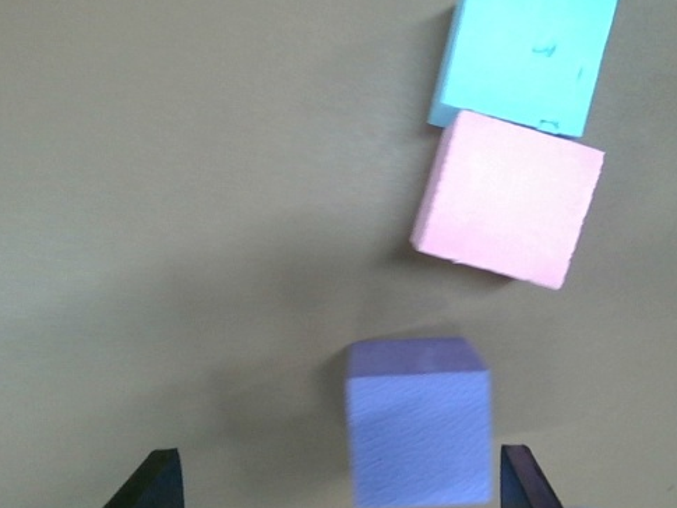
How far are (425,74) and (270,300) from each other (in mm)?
140

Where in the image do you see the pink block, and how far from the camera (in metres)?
(510, 198), 0.218 metres

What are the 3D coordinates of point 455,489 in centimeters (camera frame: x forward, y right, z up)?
(22.8, 5.1, -10.1)

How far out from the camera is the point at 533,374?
0.280m

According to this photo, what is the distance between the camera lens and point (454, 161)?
219 millimetres

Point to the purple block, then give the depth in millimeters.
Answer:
(419, 441), 228 millimeters

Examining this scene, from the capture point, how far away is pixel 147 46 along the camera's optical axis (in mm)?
276

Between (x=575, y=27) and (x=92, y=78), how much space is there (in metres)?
0.229

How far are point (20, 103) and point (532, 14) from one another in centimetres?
24.9

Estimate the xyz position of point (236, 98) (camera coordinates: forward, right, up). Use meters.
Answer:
(0.276, -0.051, 0.078)

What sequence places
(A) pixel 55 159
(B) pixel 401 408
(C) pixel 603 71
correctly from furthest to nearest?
(A) pixel 55 159 > (C) pixel 603 71 > (B) pixel 401 408

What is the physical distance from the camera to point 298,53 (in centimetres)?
27.2

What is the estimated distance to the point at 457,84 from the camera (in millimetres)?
218

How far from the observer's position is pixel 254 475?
0.293 m

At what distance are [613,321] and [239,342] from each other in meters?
0.198

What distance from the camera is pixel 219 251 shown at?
283 millimetres

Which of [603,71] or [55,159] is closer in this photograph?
[603,71]

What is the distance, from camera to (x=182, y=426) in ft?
0.961

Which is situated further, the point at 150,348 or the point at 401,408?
the point at 150,348
